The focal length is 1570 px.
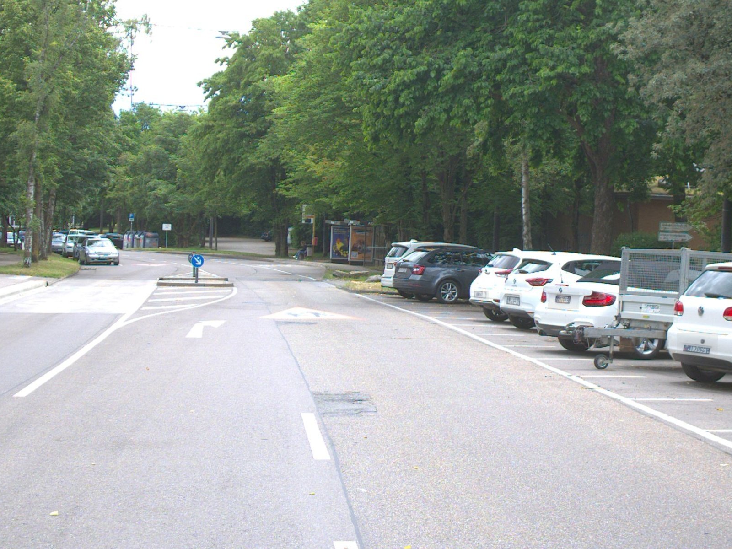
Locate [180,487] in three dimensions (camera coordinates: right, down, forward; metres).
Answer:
(-1.16, 1.32, 9.76)

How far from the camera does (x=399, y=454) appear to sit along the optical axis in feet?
37.7

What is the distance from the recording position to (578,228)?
7951cm

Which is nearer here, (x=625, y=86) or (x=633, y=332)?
(x=633, y=332)

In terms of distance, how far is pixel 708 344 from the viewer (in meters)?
17.6

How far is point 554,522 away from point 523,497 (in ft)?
2.03

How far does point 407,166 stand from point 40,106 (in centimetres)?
1388

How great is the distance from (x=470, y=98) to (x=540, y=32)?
2245mm

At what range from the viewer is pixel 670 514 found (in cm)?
928

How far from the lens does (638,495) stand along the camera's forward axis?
989cm

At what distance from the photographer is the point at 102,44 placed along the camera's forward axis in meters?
62.6

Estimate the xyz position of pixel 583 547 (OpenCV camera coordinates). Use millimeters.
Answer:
(1106, 1375, 7973)

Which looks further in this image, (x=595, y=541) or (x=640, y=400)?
(x=640, y=400)

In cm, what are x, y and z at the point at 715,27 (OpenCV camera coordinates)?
(583, -409, 2628)

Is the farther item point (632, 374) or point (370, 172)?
point (370, 172)

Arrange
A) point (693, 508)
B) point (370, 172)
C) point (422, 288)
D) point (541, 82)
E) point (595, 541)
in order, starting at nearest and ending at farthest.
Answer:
point (595, 541)
point (693, 508)
point (541, 82)
point (422, 288)
point (370, 172)

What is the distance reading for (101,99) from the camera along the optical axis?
6189 centimetres

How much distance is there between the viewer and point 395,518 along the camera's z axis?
8836mm

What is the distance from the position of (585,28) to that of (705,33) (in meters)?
15.0

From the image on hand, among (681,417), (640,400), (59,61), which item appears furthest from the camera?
(59,61)

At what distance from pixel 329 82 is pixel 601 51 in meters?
27.2

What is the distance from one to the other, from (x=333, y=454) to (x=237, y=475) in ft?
4.20

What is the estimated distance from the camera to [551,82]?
119 ft
